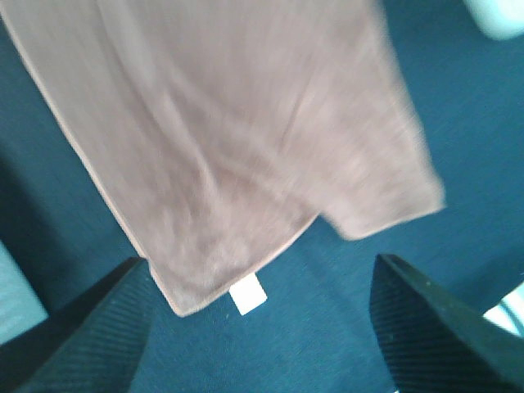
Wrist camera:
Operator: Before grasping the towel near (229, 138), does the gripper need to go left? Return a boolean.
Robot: True
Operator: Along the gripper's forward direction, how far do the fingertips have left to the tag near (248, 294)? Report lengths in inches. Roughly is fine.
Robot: Estimated 9 in.
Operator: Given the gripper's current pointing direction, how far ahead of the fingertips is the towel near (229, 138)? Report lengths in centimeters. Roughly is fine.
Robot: The towel near (229, 138): 30 cm.
